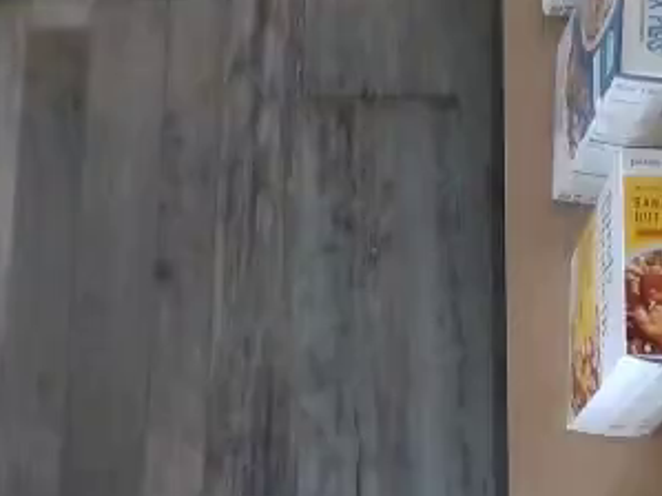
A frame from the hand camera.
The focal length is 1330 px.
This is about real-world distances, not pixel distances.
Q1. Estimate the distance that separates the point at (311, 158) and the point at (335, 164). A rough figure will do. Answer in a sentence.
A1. The vector from the point at (311, 158) to the point at (335, 164) has a length of 21mm.

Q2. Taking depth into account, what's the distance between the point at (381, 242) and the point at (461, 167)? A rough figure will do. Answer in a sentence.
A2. Measured in 3D, the distance from the point at (381, 242) to the point at (461, 167) is 91mm.

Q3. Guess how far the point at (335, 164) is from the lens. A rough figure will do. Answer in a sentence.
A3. The z-distance from the camera to the point at (335, 164) is 1084mm.

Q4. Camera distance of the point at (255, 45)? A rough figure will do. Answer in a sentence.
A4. From where the picture was taken, the point at (255, 45) is about 1121mm away.

